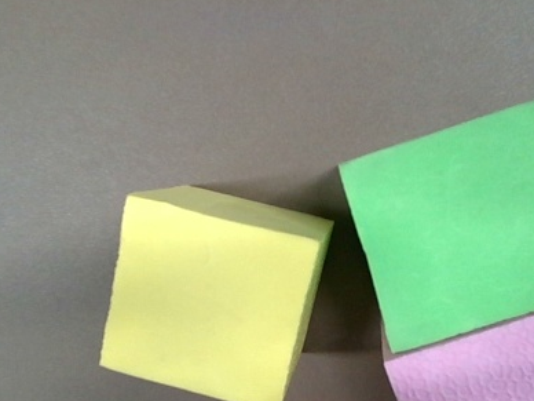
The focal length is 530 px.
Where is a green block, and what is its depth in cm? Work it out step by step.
Location: (458, 211)
Edge pixels: (440, 133), (494, 323)
Size in pixels = sqrt((494 - 440)^2 + (323 - 133)^2) = 198 px
Real size ≈ 5.8 cm
Distance = focal length * real size / size in pixels = 530 * 5.8 / 198 = 15.5 cm
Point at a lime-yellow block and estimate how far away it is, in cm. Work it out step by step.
Location: (216, 270)
Edge pixels: (116, 270), (308, 318)
Size in pixels = sqrt((308 - 116)^2 + (318 - 270)^2) = 198 px
Real size ≈ 6.4 cm
Distance = focal length * real size / size in pixels = 530 * 6.4 / 198 = 17.1 cm
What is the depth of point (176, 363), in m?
0.177
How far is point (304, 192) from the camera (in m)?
0.219
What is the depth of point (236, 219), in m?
0.170
